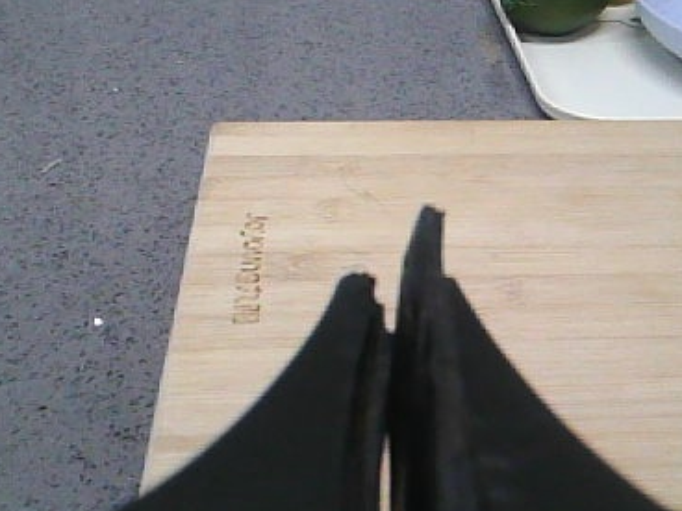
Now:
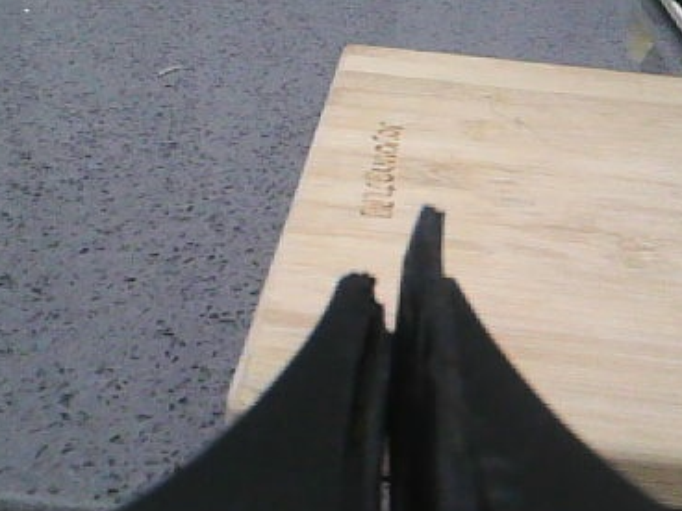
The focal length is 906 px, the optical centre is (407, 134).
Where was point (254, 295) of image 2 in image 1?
[150, 407]
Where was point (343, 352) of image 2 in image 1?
on the gripper
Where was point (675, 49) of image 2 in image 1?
[511, 73]
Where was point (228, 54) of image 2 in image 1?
[106, 136]
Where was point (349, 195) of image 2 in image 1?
[222, 303]
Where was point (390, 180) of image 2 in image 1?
[257, 280]
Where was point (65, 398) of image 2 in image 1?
out of view
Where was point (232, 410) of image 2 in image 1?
out of view
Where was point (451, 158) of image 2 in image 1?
[308, 246]
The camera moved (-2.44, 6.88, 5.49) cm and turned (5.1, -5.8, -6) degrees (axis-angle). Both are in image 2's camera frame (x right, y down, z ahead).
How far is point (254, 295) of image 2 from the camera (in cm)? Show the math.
Match in image 1: (150, 407)
Lens distortion: small
Without the rotation = (150, 407) rotated by (-5.1, 5.8, 6) degrees = (209, 465)
Parallax in y = 465 − 295 = 170 px
Pixels from centre = 465 − 134 = 331 px
Depth = (focal length × move down − pixels from centre × move ahead) ÷ parallax = (906 × 6.88 − 331 × 5.49) ÷ 170 = (6233.28 − 1817.19) ÷ 170 = 4416.09 ÷ 170 = 26.0 cm
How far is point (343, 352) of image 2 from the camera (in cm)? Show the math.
Match in image 1: it moves with the camera, so can't triangulate
Depth by eye ≈ 9.4 cm
